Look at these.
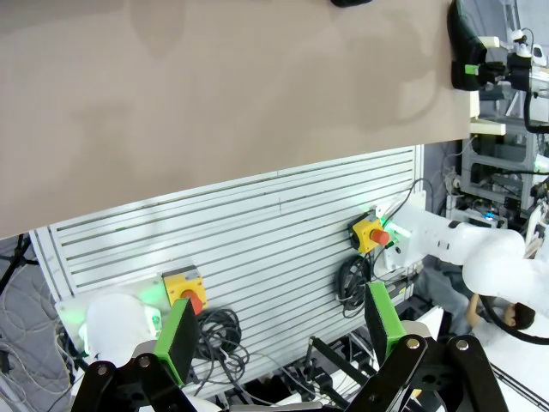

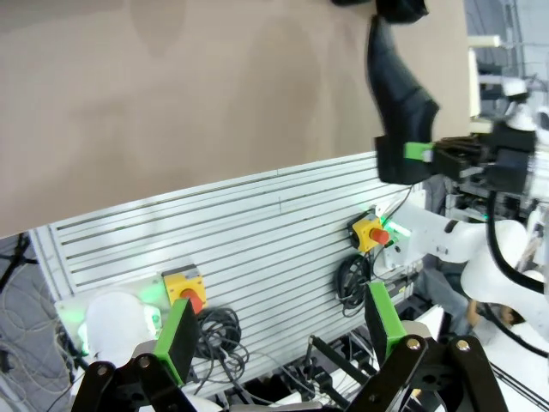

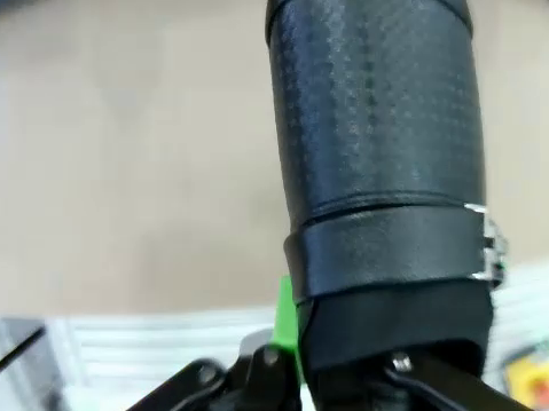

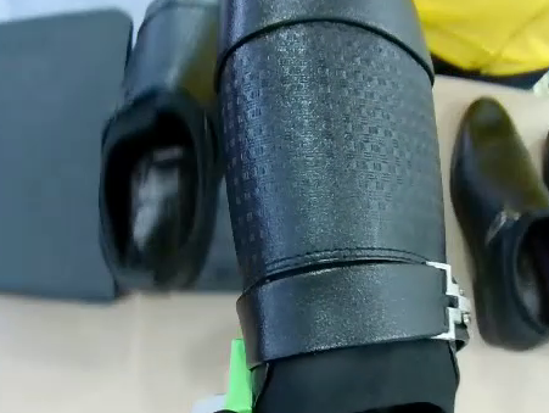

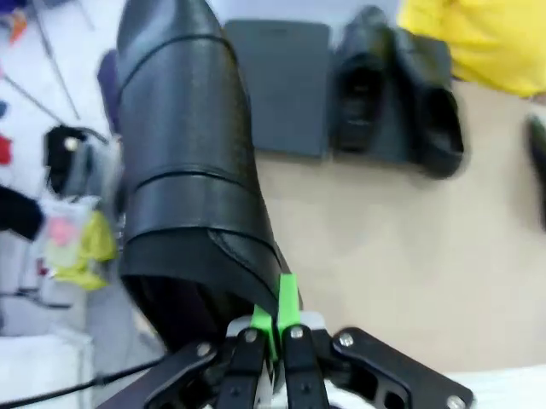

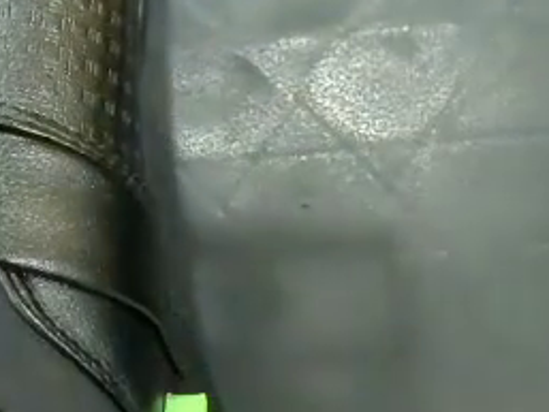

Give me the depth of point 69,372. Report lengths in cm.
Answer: 12.0
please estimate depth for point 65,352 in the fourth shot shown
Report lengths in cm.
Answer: 38.1
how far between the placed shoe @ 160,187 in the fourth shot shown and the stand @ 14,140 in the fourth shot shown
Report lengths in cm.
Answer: 16.4
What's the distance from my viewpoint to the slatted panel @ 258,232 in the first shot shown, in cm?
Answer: 69.2
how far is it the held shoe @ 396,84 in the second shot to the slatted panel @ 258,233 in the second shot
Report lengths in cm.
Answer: 43.0
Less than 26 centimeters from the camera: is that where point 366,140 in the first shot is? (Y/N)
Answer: N.
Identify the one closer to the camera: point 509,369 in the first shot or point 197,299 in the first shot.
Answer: point 197,299 in the first shot
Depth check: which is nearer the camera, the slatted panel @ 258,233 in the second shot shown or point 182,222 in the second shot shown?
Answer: point 182,222 in the second shot shown
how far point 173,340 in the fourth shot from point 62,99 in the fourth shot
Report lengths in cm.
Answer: 24.0
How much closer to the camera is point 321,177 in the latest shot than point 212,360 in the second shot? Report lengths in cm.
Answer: 45.8
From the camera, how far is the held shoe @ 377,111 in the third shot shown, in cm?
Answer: 10.4
